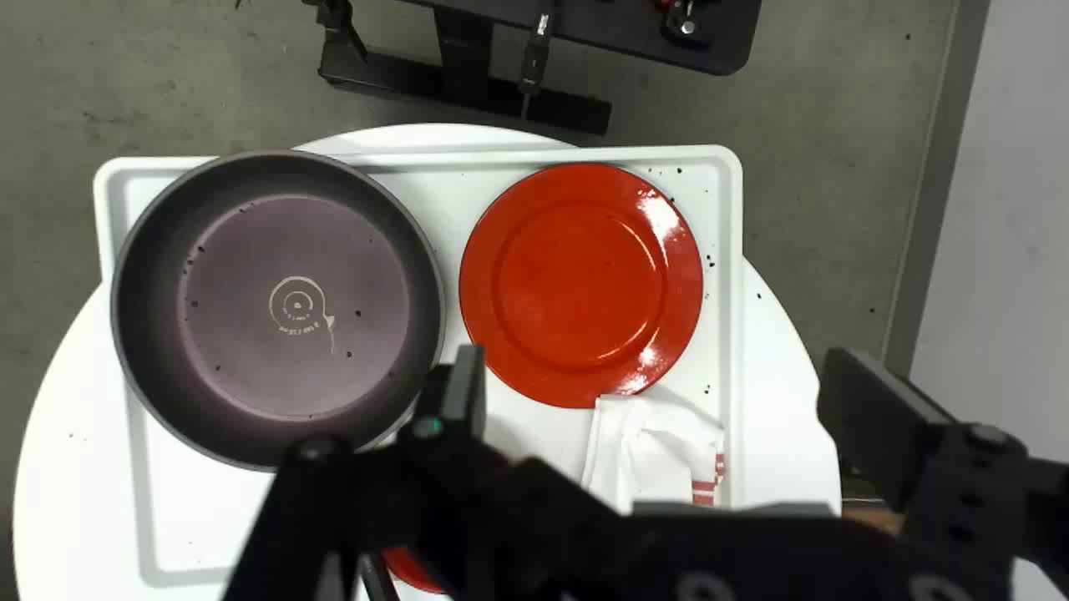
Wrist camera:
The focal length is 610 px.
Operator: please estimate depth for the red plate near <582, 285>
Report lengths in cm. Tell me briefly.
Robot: Along the camera's viewing axis, the red plate near <582, 285> is 64.9 cm out.
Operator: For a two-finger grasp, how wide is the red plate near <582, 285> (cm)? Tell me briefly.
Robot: The span of the red plate near <582, 285> from edge to edge is 25.4 cm.
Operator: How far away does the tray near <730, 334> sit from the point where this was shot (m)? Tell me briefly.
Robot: The estimated depth of the tray near <730, 334> from the camera is 0.667 m.
